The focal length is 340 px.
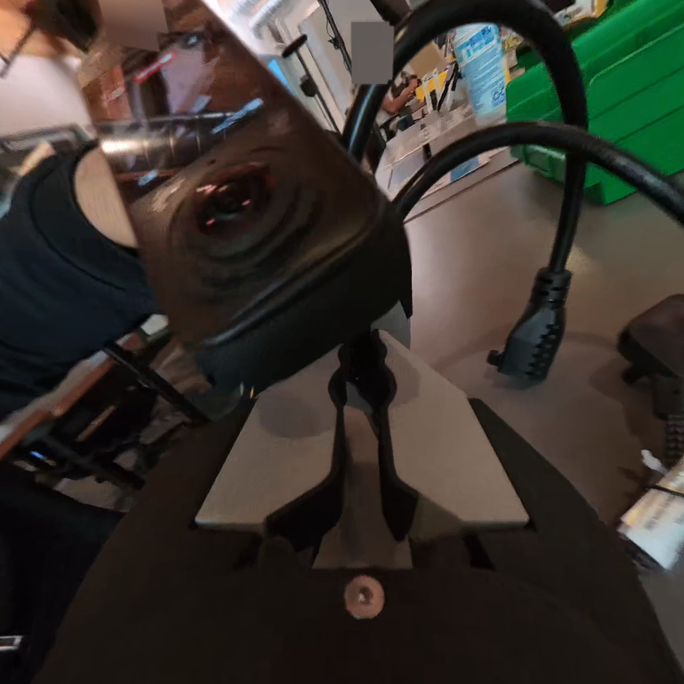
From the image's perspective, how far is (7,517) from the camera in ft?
0.96

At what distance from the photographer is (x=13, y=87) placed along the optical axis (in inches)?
146.35

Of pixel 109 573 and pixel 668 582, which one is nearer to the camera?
pixel 109 573

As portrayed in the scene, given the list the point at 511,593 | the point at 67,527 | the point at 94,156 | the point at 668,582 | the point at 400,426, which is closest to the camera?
the point at 511,593

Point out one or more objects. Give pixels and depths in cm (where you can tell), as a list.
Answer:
- cords [640, 180]
- bins [657, 76]: 23.4 cm
- tag [683, 490]: 11.0 cm
- worktop [505, 267]: 30.9 cm

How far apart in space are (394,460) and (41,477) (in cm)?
215.4

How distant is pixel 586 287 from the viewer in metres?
0.23

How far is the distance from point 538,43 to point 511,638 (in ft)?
0.53

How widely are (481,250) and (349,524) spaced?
0.30 metres

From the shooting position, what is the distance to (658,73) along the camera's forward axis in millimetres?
233

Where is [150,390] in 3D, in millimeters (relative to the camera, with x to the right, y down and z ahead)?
(-914, 242, 1689)

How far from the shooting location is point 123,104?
0.09 m

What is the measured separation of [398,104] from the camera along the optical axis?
3.02 m

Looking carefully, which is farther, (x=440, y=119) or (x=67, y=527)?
(x=440, y=119)

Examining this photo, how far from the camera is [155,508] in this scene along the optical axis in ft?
0.22

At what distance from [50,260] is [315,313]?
219mm

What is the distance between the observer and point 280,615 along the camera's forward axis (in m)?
0.05

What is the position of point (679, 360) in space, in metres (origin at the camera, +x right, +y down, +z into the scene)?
(0.139, 0.008, 0.128)
